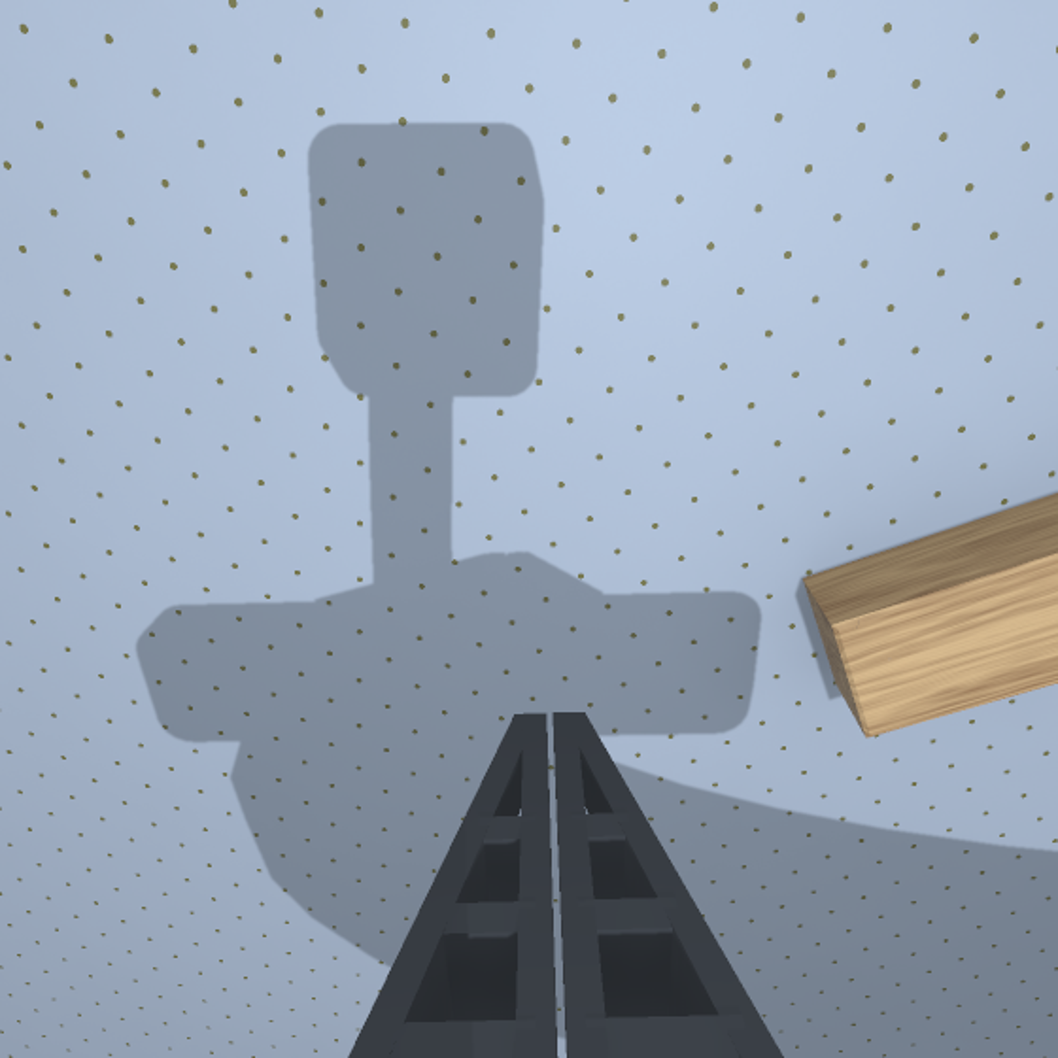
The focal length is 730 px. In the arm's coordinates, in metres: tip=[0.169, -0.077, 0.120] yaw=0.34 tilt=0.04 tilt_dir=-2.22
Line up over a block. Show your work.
Block: pixel (943, 618)
Going straight down, the gripper lands at: (553, 494)
Gap right in the image ≈ 0.088 m
Gap up in the image ≈ -0.023 m
Image right, in the arm's axes = (cos(yaw), sin(yaw)) = (cos(0.34), sin(0.34)) = (0.943, 0.333)
Image up, in the arm's axes = (-sin(yaw), cos(yaw)) = (-0.333, 0.943)
Move = gap right × image right + gap up × image up = 0.088 × (0.943, 0.333) + (-0.023) × (-0.333, 0.943) = (0.091, 0.008) m
Target = tip + move = (0.169, -0.077) + (0.091, 0.008) = (0.260, -0.069) m
Length of the move = √(0.091² + 0.008²) = 0.091 m
Already lined up (within 0.02 m)? 0.091 ≥ 0.02, so no
